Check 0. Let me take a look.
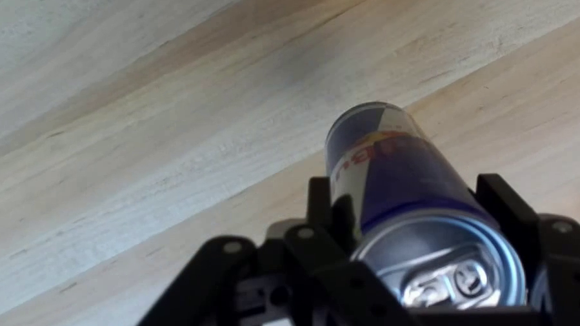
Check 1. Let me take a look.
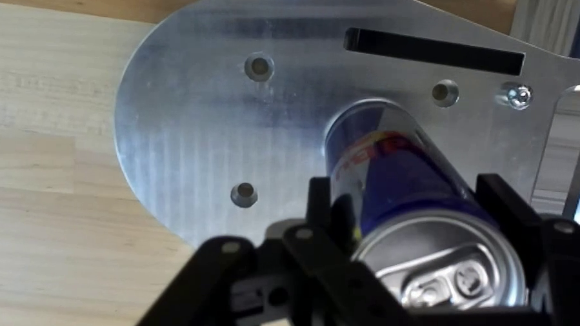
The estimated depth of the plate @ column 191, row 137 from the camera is 252mm.
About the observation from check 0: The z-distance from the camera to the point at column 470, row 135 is 286mm.
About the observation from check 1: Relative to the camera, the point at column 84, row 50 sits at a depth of 255mm.
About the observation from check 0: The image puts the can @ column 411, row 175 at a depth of 138mm.
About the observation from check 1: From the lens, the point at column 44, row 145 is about 267mm away.
